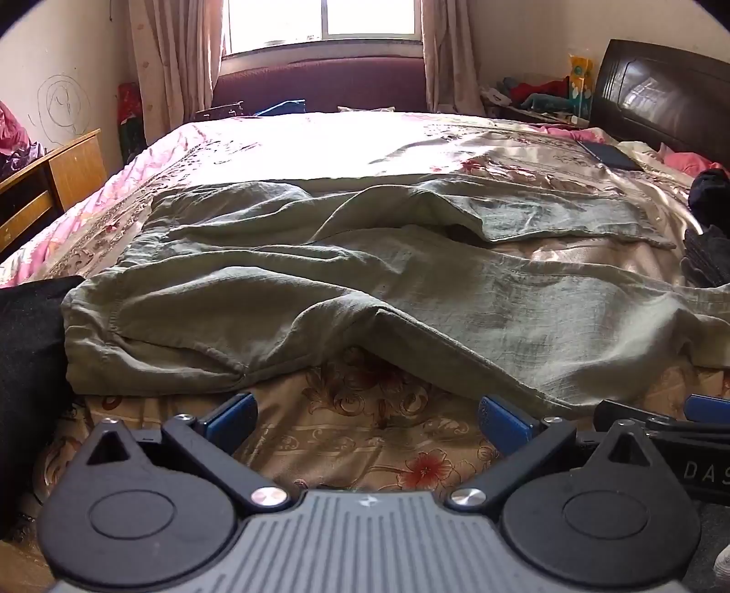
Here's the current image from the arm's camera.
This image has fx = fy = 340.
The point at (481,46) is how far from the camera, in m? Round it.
1.61
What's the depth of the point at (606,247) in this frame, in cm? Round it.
34
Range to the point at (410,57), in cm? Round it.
175
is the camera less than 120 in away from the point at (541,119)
Yep
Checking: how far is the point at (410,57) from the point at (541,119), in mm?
1014
